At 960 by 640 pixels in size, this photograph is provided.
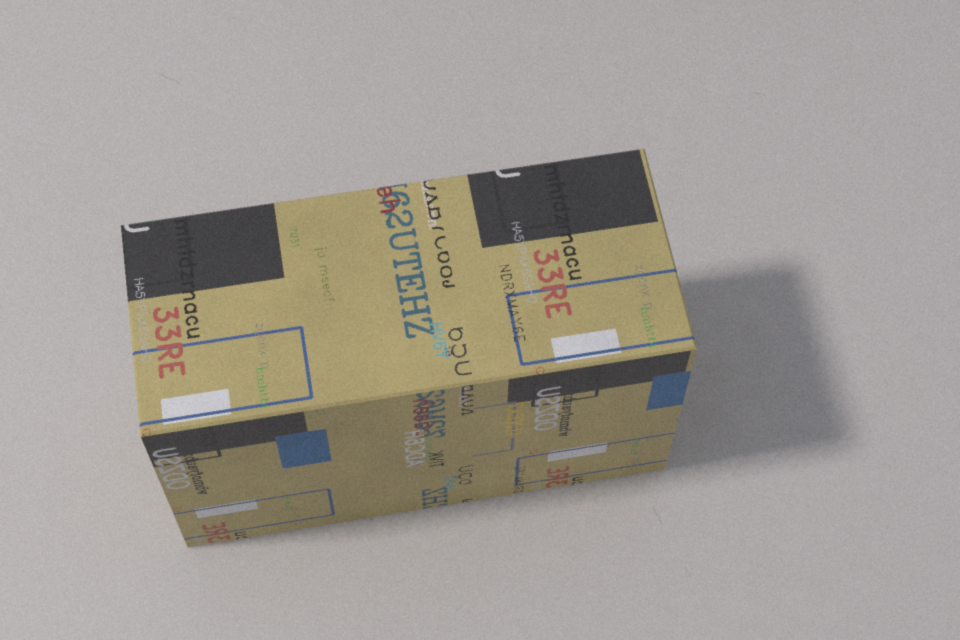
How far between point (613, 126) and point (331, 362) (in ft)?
0.621

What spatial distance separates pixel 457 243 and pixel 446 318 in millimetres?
25

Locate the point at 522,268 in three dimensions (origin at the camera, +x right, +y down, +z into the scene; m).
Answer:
(0.012, -0.015, 0.489)

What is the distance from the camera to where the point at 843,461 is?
0.560 meters

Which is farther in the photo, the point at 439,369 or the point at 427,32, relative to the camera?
the point at 427,32

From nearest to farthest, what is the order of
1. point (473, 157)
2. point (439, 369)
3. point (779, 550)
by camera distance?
point (439, 369) → point (779, 550) → point (473, 157)

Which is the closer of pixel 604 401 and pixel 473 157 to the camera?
pixel 604 401

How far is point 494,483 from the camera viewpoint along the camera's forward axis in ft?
1.777

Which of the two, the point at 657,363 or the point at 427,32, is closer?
the point at 657,363

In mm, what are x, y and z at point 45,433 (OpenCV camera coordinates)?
(-143, 37, 562)

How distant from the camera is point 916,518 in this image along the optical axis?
21.69 inches

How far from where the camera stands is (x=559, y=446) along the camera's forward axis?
524 mm

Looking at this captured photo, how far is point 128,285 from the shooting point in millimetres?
485

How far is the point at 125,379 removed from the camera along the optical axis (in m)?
0.571

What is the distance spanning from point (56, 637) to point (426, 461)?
0.129 m

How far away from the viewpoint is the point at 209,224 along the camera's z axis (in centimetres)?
49.5

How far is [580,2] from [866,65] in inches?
4.30

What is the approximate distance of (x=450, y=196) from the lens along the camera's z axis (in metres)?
0.500

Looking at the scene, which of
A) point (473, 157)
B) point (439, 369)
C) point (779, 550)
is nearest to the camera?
point (439, 369)

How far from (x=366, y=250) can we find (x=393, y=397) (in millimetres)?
47

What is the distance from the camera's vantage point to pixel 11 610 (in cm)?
53.4

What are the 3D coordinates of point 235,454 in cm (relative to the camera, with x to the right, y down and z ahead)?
(-7.0, 3.8, 48.6)

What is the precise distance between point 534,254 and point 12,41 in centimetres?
25.3
